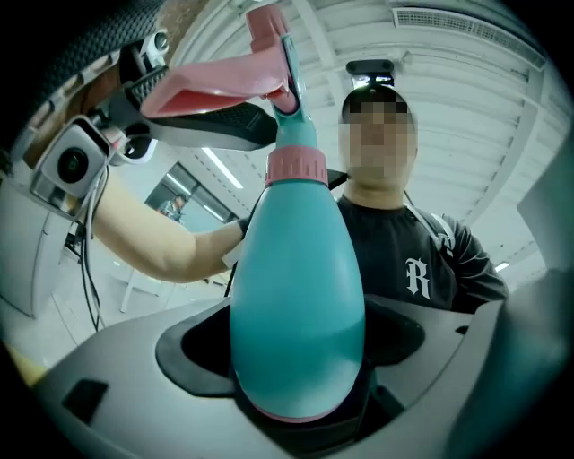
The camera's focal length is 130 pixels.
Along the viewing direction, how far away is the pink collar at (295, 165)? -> About 7.9 centimetres
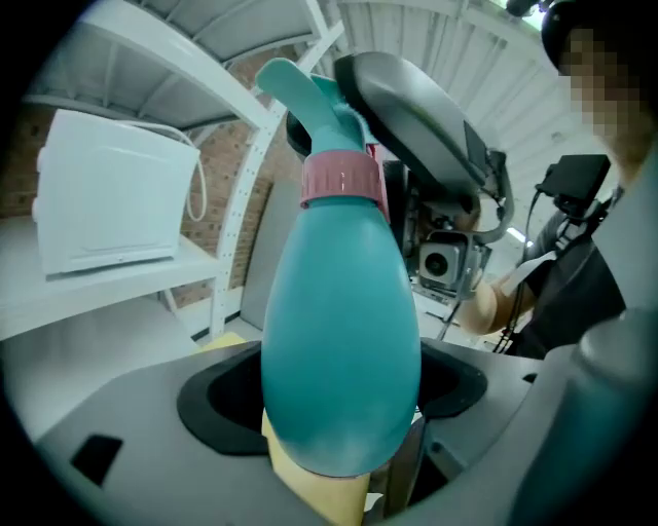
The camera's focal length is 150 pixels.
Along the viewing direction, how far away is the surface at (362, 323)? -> About 5.6 centimetres
